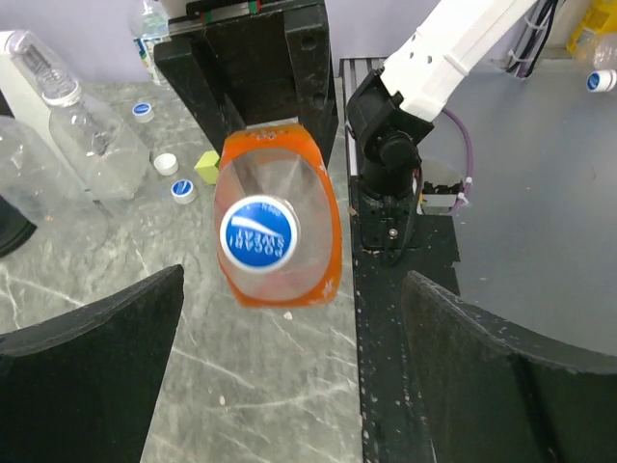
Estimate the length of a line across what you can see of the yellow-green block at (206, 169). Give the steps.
Physical size ≈ 4.0 cm
Edge pixels: (205, 182), (208, 152)
Apparent size = sqrt((208 - 205)^2 + (182 - 152)^2) = 30 px
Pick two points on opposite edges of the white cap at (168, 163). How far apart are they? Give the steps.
Physical size ≈ 3.1 cm
Edge pixels: (154, 167), (176, 162)
Apparent size = sqrt((176 - 154)^2 + (167 - 162)^2) = 23 px
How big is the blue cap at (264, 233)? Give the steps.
Physical size ≈ 2.9 cm
Edge pixels: (220, 233), (298, 233)
Apparent size = 298 - 220 = 78 px
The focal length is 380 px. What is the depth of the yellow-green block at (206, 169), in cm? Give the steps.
Distance from the camera = focal length * physical size / apparent size = 380 * 4.0 / 30 = 50.7 cm
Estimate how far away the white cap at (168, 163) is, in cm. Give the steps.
Distance from the camera = focal length * physical size / apparent size = 380 * 3.1 / 23 = 51.2 cm
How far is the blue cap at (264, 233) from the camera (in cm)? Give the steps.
Distance from the camera = focal length * physical size / apparent size = 380 * 2.9 / 78 = 14.1 cm
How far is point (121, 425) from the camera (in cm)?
10.1
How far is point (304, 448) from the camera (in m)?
0.343
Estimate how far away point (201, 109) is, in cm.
20.6
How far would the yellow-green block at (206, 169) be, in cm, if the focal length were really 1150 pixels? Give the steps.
Distance from the camera = focal length * physical size / apparent size = 1150 * 4.0 / 30 = 153.3 cm
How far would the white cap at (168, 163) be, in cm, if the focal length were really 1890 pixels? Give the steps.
Distance from the camera = focal length * physical size / apparent size = 1890 * 3.1 / 23 = 254.7 cm
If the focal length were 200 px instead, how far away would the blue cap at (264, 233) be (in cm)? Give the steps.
Distance from the camera = focal length * physical size / apparent size = 200 * 2.9 / 78 = 7.4 cm
